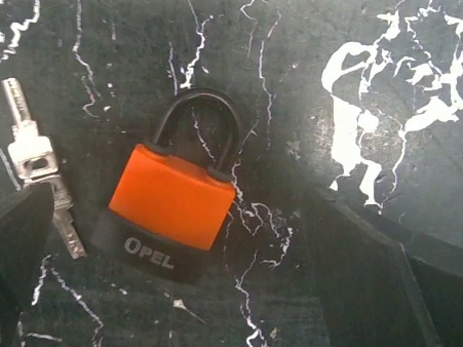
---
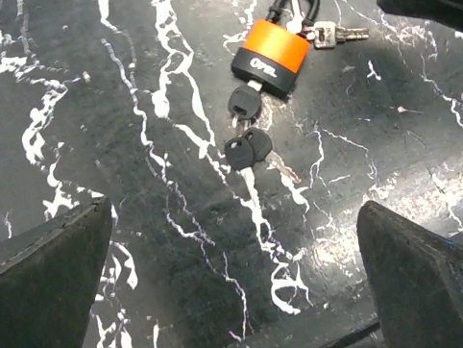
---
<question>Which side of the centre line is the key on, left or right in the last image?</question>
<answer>right</answer>
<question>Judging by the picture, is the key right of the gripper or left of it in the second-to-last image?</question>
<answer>left</answer>
